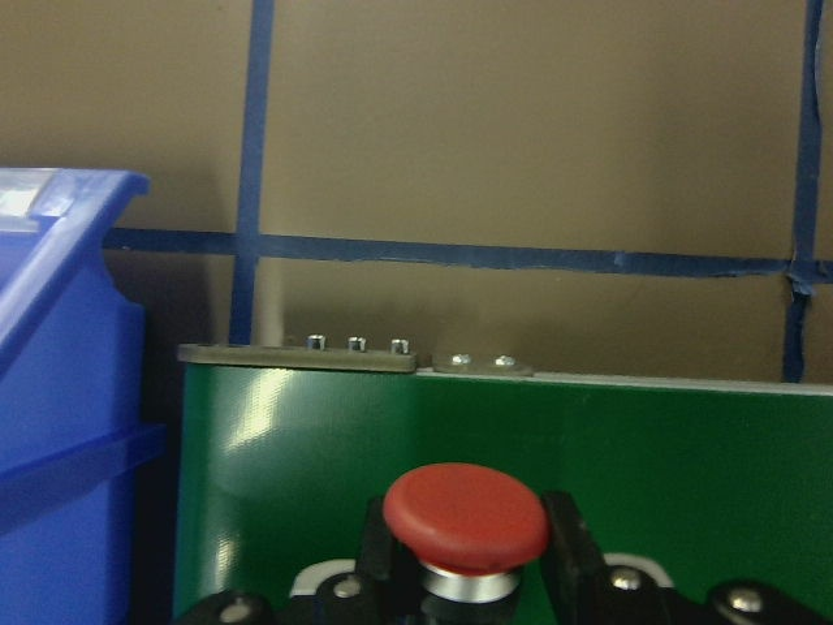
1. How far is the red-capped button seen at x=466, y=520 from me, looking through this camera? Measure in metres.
Around 0.132 m.
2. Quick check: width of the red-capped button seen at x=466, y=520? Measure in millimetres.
Just about 37 mm.
